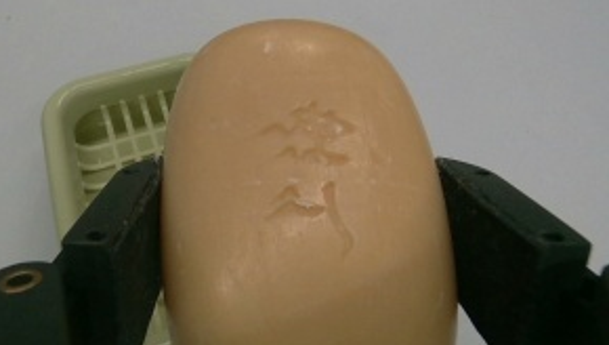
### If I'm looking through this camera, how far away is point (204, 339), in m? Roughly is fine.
It's 0.07 metres away.

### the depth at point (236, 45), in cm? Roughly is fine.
9 centimetres or so.

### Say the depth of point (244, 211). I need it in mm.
That's 76 millimetres.

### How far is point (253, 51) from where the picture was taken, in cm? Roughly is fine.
I'd estimate 9 centimetres.

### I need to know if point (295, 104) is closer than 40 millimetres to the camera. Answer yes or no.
no

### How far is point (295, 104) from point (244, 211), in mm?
~23 millimetres

